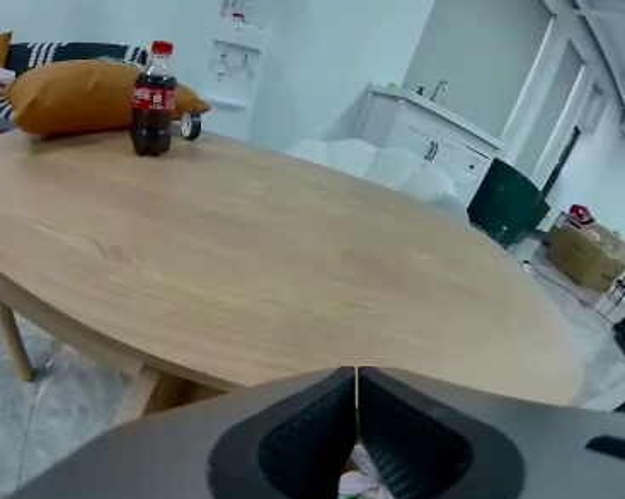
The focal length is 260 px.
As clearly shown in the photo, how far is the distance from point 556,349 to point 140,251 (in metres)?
0.420

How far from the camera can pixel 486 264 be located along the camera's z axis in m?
0.344

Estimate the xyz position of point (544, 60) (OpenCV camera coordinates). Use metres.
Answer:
(2.310, -1.996, 1.636)

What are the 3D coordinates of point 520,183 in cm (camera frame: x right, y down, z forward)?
(163.4, -53.7, 161.5)

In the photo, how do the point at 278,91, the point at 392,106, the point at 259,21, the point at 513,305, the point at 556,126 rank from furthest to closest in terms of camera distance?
the point at 556,126, the point at 278,91, the point at 392,106, the point at 259,21, the point at 513,305

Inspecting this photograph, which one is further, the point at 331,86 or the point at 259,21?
the point at 331,86

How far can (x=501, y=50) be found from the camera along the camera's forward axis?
5.204 ft

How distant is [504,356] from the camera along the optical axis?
0.184 m

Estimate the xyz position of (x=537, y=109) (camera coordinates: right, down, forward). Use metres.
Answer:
(2.325, -1.509, 1.898)

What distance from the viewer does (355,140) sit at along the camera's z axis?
4.004 feet

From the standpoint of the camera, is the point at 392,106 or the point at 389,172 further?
the point at 392,106

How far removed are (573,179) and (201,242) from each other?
16.077 feet

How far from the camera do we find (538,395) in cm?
15.0

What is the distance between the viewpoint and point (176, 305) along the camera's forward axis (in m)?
0.158

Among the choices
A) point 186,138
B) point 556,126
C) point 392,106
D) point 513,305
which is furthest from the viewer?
point 556,126

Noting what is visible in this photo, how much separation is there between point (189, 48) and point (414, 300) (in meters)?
1.746

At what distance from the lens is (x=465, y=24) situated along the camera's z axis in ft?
4.667

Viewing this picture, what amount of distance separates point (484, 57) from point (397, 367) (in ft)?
8.809

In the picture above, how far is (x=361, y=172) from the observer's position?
1184mm

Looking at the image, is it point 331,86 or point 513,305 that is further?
point 331,86

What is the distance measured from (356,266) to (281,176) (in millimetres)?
231

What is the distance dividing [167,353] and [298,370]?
0.241 ft

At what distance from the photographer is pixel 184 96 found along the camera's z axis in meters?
0.449
